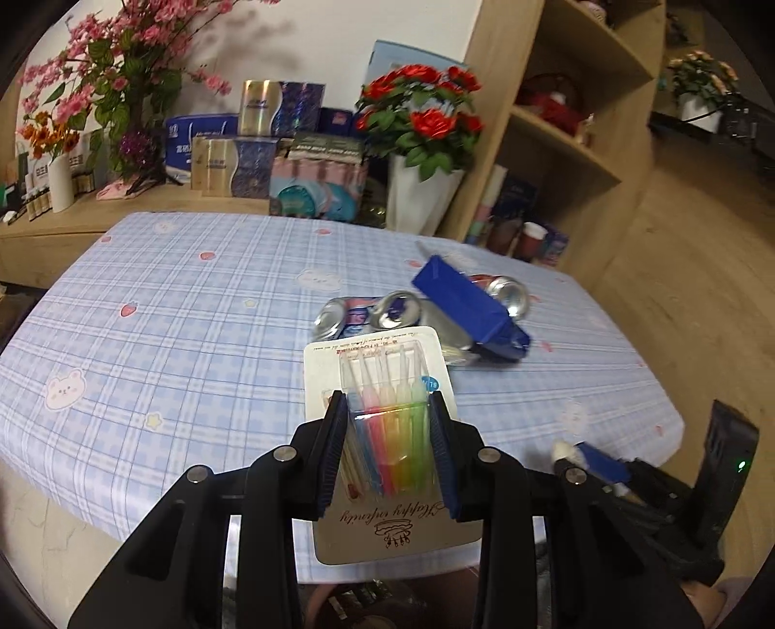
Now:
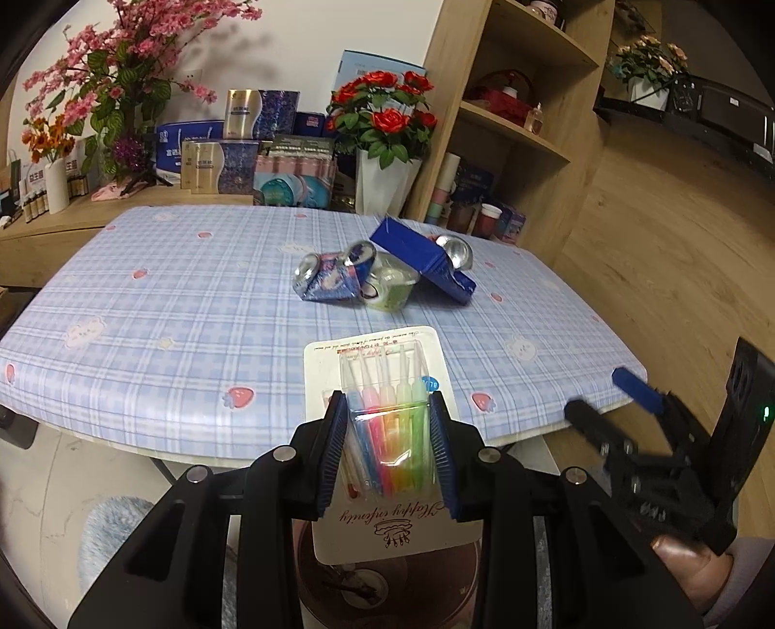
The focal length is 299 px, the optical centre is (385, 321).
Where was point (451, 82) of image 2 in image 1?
[501, 82]
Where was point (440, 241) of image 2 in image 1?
[493, 286]
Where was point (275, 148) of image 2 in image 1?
[296, 148]
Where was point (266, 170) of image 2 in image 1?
[284, 174]
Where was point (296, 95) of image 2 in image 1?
[321, 88]
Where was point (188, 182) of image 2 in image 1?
[199, 183]
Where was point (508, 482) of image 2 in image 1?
on the gripper
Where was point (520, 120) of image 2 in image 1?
[570, 130]
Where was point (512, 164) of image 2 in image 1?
[555, 177]
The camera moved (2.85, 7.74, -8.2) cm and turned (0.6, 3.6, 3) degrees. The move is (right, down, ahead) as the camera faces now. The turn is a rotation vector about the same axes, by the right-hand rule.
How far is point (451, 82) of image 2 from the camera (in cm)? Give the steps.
Match in image 1: (501, 82)
Lens distortion: too large to triangulate
Depth ≈ 55.8 cm
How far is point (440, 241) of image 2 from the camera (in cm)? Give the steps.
Match in image 1: (493, 286)
Lens distortion: small
Without the rotation = (493, 286) rotated by (-0.6, -3.6, -3) degrees = (470, 285)
Shift in y = 285 - 241 = 44 px
Pixels from centre = 285 - 321 = -36 px
Depth = (focal length · move down - pixels from centre · move ahead) / shift = (299 · 7.74 - (-36) · (-8.2)) / 44 = (2314.26 - 295.2) / 44 = 2019.06 / 44 = 45.9 cm
